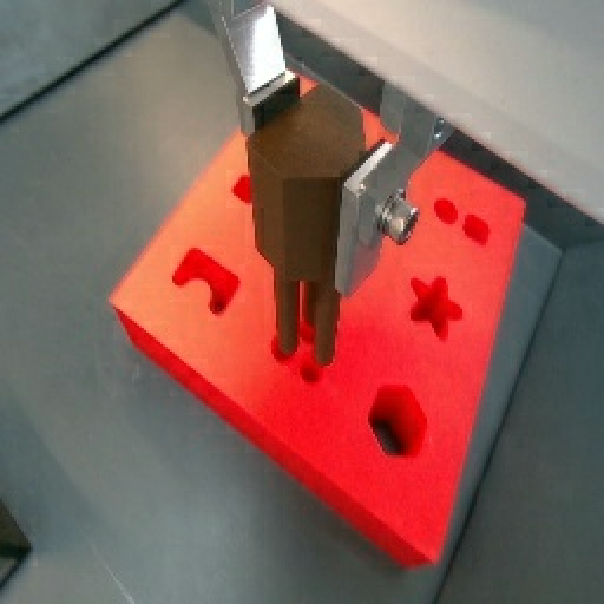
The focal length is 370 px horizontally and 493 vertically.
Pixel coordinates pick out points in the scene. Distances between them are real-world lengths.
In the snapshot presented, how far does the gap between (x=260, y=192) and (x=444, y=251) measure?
19.0 cm

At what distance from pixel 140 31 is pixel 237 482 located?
413 millimetres

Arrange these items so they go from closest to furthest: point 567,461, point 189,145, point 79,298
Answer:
point 567,461
point 79,298
point 189,145

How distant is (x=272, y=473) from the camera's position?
0.254 m

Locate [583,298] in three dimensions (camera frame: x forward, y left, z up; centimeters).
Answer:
(29.7, -23.5, 0.2)

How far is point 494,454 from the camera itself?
26.1 cm

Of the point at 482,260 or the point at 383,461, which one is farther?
the point at 482,260

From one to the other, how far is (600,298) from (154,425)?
34.9 cm

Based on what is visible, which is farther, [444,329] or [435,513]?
[444,329]

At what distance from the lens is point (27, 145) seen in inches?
14.08

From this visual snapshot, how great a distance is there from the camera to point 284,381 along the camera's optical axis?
0.745 ft

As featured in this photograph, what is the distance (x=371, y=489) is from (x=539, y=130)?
0.174 metres

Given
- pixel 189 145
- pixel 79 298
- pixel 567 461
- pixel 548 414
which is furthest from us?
pixel 189 145

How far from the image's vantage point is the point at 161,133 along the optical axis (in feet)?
1.230

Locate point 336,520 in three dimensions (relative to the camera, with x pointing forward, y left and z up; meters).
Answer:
(0.244, -0.027, -0.109)

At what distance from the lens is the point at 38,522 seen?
233 mm

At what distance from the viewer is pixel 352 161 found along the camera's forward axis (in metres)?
0.121

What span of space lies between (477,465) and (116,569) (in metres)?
0.247

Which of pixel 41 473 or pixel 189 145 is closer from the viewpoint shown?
pixel 41 473

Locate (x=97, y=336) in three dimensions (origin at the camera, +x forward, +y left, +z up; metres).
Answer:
(0.285, 0.154, -0.020)

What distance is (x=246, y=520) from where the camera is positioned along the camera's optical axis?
0.241 metres

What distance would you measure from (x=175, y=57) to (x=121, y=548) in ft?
1.257

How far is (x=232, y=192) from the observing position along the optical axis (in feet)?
0.934
